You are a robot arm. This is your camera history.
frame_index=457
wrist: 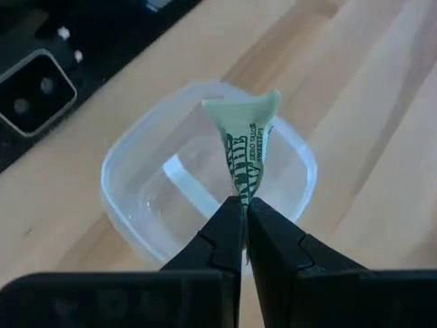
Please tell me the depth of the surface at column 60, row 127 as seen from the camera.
roughly 7.9 inches

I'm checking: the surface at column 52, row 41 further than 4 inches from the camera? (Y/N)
Y

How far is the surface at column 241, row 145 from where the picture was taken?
roughly 4.1 inches

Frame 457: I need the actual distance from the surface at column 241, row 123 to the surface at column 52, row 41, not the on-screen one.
roughly 5.3 inches

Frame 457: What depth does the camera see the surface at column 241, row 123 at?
roughly 4.2 inches

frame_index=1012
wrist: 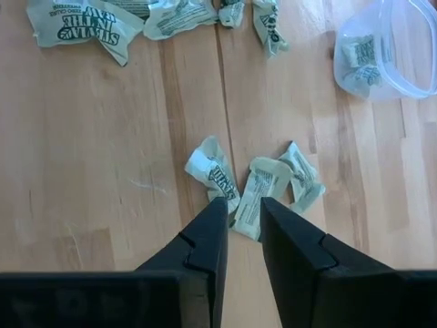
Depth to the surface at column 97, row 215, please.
roughly 6.6 inches

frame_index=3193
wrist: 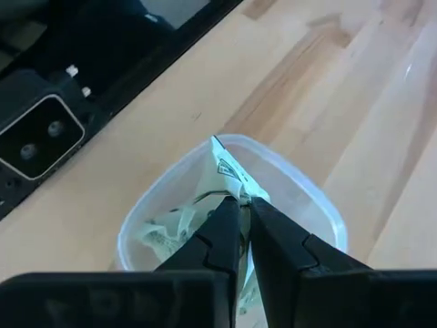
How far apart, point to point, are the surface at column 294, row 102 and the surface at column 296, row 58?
roughly 1.7 inches

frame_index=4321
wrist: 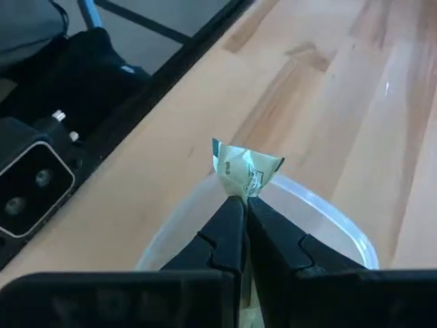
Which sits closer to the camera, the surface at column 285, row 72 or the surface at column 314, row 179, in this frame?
the surface at column 314, row 179

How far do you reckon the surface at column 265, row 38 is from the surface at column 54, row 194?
roughly 8.7 inches

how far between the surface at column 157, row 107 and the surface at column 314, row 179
roughly 4.9 inches

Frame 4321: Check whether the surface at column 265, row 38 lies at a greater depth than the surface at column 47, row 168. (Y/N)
Y

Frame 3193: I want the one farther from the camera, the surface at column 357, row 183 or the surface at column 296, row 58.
the surface at column 296, row 58

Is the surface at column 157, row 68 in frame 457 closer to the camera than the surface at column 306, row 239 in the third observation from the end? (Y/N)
N

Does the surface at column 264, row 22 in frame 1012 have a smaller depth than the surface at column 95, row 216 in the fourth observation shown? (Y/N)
N

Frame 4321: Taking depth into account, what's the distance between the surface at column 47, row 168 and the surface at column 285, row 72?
roughly 7.6 inches

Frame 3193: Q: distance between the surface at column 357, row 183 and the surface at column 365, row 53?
roughly 4.7 inches

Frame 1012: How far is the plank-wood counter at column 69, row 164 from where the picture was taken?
roughly 6.3 inches

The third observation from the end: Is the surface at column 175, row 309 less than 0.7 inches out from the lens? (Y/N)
N

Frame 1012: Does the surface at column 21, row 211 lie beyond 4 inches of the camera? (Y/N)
Y

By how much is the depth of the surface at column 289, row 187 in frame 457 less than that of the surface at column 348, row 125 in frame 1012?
3.5 inches

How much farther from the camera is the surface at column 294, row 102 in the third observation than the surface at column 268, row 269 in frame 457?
5.8 inches

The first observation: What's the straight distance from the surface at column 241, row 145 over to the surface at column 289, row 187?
roughly 3.7 inches

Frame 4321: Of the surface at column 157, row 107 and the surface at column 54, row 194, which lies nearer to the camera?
the surface at column 54, row 194

